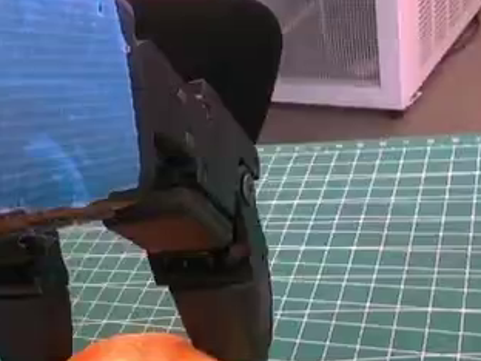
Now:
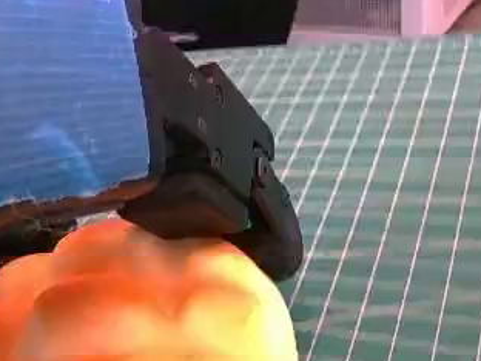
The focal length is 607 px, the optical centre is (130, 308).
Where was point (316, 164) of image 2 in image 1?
[294, 270]
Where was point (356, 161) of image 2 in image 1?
[331, 267]
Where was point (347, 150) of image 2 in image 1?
[322, 256]
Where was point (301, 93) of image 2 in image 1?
[279, 194]
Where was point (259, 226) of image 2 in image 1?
moved
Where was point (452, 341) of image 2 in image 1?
out of view
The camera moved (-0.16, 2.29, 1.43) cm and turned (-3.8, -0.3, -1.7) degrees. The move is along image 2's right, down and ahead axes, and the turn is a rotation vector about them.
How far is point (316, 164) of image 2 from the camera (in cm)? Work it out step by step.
Same point in image 1: (294, 270)
Lens distortion: small
With the camera's turn undone = (294, 270) rotated by (3.8, 0.3, 1.7) degrees = (300, 234)
Disparity in y = 234 - 164 = 70 px
Pixels from centre = 234 - 308 = -74 px
Depth = (focal length * move down - pixels from centre * move ahead) / disparity = (607 * 2.29 - (-74) * 1.43) / 70 = (1390.03 - (-105.82)) / 70 = 1495.85 / 70 = 21.4 cm
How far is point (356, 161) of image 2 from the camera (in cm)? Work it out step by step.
Same point in image 1: (331, 267)
Lens distortion: small
With the camera's turn undone = (331, 267) rotated by (3.8, 0.3, 1.7) degrees = (338, 232)
Disparity in y = 232 - 161 = 71 px
Pixels from centre = 232 - 308 = -76 px
Depth = (focal length * move down - pixels from centre * move ahead) / disparity = (607 * 2.29 - (-76) * 1.43) / 71 = (1390.03 - (-108.68)) / 71 = 1498.71 / 71 = 21.1 cm
